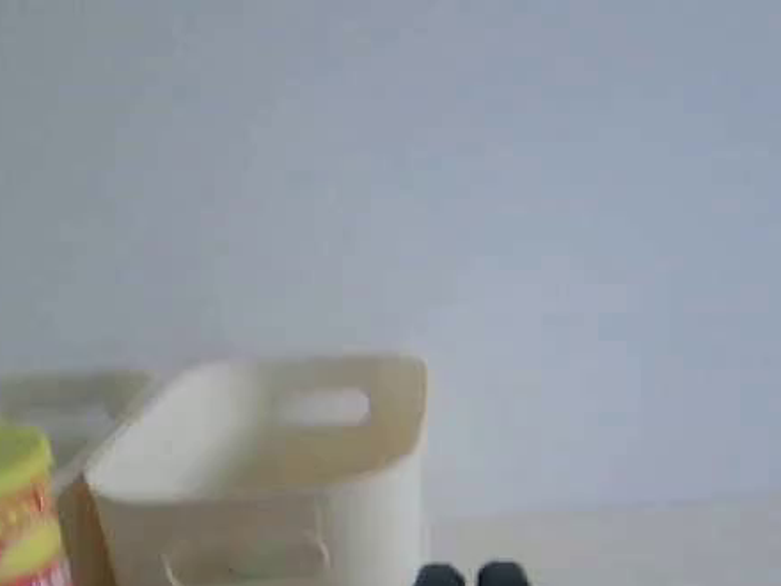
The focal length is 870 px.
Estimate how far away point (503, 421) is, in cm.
69.2
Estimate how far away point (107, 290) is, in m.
0.645
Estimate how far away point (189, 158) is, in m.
0.618
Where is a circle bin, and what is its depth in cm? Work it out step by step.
Location: (272, 531)
Opposite edges: (107, 546), (425, 546)
Size in pixels = 425 - 107 = 318 px
Physical size ~ 16.5 cm
Depth = focal length * physical size / size in pixels = 870 * 16.5 / 318 = 45.1 cm
